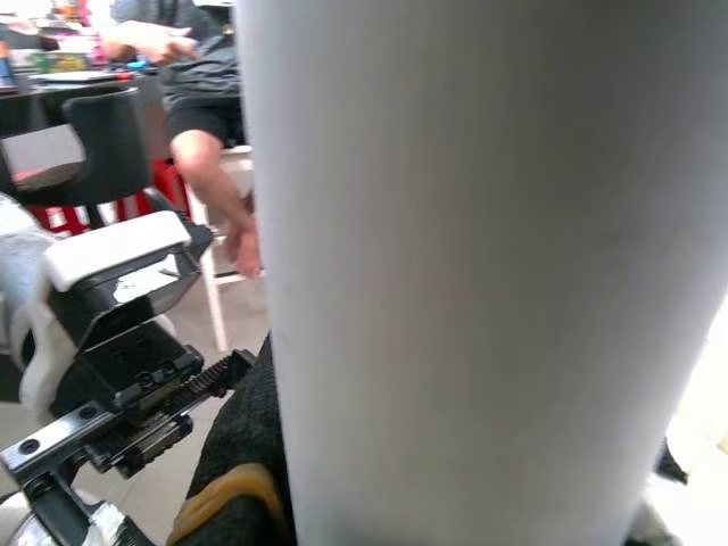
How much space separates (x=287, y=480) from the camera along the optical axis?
2.64 inches

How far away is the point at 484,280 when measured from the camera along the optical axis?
0.05 m

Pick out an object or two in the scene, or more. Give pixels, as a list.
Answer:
- person [193, 102]

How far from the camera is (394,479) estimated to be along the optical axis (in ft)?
0.20

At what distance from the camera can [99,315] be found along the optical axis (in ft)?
0.49

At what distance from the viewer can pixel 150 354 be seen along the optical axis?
0.18 m

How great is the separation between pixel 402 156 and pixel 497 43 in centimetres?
1.3

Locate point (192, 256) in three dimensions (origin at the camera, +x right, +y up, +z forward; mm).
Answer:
(-63, 5, 169)

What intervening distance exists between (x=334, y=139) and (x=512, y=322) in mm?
26

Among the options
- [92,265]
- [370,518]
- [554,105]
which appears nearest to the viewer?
[554,105]

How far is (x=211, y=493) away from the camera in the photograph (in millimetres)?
61

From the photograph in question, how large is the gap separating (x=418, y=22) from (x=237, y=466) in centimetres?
5.9

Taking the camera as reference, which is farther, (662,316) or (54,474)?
(54,474)

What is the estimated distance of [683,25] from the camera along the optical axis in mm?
37

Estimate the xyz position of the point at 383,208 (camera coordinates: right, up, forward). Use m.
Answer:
(0.002, 0.006, 0.047)

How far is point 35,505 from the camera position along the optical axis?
15.2 centimetres

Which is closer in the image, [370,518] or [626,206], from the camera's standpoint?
[626,206]
